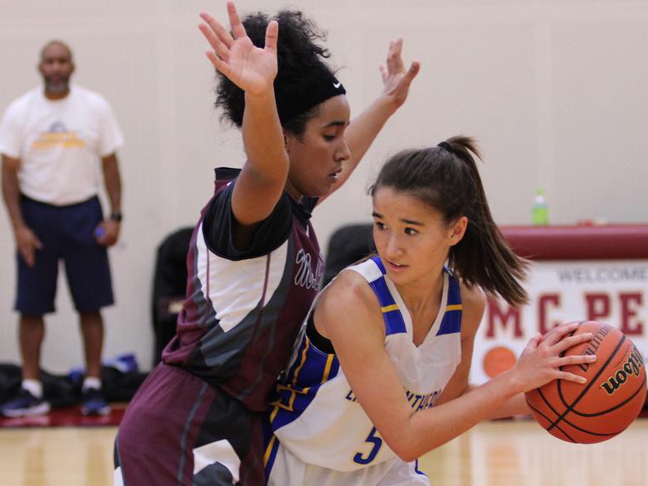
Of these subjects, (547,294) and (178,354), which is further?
(547,294)

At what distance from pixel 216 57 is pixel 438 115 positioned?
10137mm

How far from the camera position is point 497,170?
46.4 ft

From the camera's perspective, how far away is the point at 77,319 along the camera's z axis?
570 inches

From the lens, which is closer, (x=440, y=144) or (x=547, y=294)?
(x=440, y=144)

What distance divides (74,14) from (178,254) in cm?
197

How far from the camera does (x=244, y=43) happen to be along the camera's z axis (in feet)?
13.9

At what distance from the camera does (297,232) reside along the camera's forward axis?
190 inches

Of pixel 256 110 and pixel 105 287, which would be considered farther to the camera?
pixel 105 287

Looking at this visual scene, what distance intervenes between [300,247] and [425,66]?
9499 millimetres

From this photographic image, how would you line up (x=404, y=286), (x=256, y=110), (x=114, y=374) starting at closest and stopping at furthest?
(x=256, y=110) → (x=404, y=286) → (x=114, y=374)

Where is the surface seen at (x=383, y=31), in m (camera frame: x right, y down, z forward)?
(0.41, -1.46, 14.21)

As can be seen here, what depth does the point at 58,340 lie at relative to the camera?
47.5 ft

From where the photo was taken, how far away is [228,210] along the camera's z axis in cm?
445

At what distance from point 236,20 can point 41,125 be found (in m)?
8.34

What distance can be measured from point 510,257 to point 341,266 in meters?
8.14

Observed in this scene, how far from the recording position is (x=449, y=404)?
4.63m

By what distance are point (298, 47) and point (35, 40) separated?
9.57m

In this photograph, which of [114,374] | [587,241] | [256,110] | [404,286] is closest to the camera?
[256,110]

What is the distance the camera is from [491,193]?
14210 mm

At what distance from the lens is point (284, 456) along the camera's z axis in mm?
5161

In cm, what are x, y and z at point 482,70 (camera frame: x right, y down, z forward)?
(109, -119, 1420)

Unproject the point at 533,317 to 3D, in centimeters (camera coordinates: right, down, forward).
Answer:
(114, 40, 1122)
